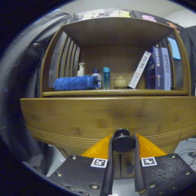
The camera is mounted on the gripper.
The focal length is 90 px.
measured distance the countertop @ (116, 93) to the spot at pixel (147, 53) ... 346 millimeters
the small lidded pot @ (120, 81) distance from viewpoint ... 462 millimeters
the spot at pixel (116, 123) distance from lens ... 149 millimeters
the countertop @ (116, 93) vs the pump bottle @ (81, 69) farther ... The pump bottle
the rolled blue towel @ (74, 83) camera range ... 312 millimeters
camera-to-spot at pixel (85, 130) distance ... 163 millimeters
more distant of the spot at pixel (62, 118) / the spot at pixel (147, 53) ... The spot at pixel (147, 53)
